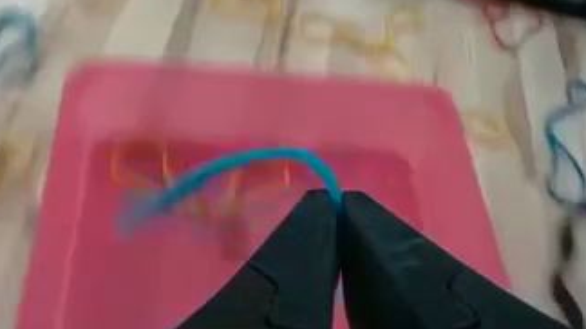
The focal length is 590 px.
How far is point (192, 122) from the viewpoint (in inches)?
16.46

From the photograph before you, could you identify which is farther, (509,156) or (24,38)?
(509,156)

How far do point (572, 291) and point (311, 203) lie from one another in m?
0.376

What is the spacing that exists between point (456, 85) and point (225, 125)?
0.688ft

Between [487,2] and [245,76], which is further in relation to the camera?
[487,2]

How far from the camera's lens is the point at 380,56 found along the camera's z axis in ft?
1.654

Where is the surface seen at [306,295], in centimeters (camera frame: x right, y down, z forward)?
(0.1, 1.5, 6.8)

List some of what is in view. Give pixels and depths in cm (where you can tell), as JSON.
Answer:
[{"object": "bin", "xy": [91, 255], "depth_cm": 36.0}, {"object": "blue rubber band", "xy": [221, 165]}]

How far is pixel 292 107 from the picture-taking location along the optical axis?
41.0 centimetres

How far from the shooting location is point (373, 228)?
89mm

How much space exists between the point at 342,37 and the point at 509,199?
0.192 meters

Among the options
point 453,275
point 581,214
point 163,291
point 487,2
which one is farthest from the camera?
point 487,2

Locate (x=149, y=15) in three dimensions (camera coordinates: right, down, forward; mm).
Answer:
(-120, -124, 476)

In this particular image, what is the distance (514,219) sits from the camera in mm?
439

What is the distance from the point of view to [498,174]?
46.0 centimetres

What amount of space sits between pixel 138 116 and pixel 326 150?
13.9 centimetres

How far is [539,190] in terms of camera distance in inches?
18.07

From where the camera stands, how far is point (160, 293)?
357mm
